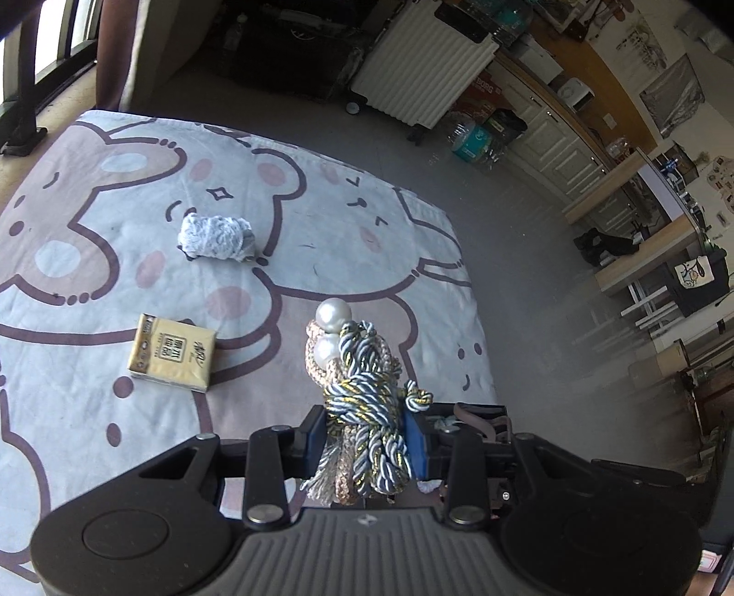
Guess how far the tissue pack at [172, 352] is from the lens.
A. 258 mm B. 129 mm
A. 258 mm
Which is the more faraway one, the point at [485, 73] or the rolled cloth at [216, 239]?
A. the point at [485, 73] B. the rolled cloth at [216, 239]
A. the point at [485, 73]
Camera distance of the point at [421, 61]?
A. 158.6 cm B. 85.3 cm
B. 85.3 cm
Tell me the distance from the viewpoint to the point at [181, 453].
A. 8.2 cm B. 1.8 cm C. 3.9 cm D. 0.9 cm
A. 8.2 cm
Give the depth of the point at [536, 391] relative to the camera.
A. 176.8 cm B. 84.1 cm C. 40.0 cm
B. 84.1 cm
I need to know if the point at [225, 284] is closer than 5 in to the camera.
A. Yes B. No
B. No
